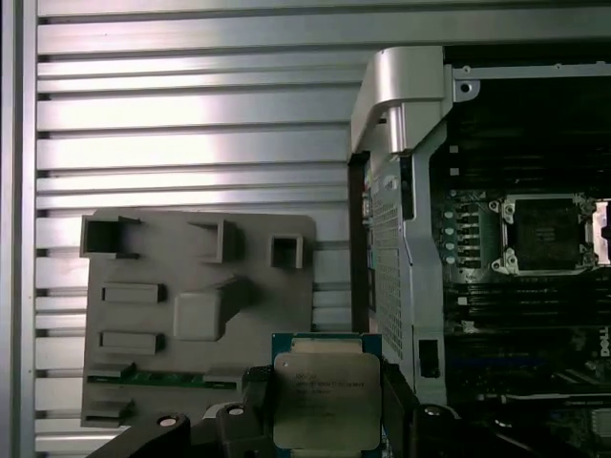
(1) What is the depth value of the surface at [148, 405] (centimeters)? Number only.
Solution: 36.0
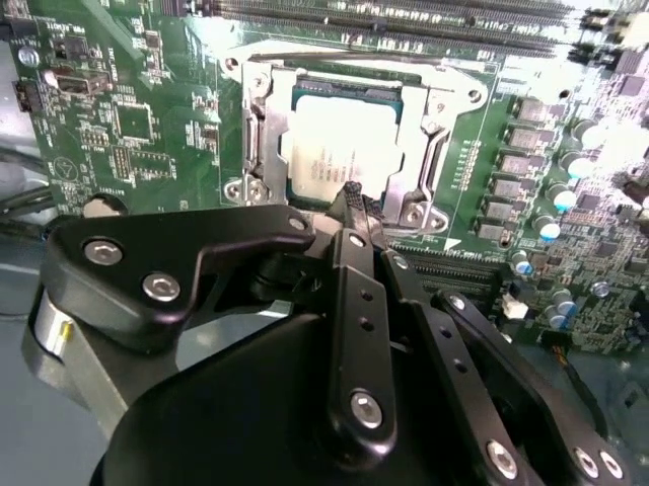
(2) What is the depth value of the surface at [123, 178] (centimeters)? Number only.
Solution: 19.2
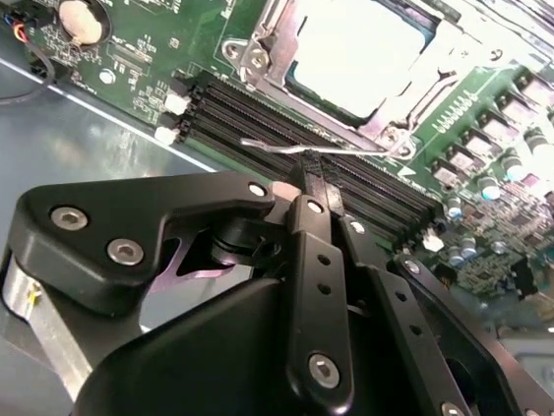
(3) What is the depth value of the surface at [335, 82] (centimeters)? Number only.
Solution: 16.5
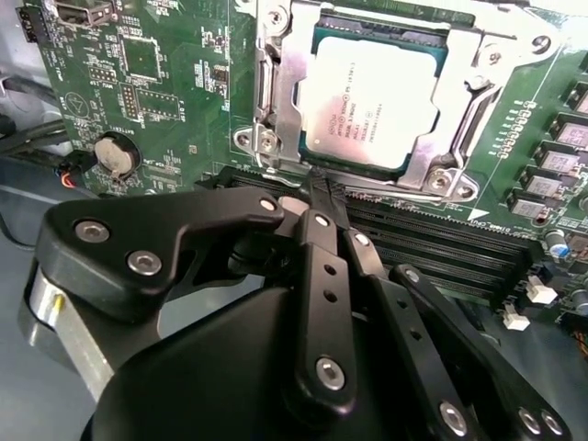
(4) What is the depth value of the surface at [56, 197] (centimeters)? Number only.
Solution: 21.4
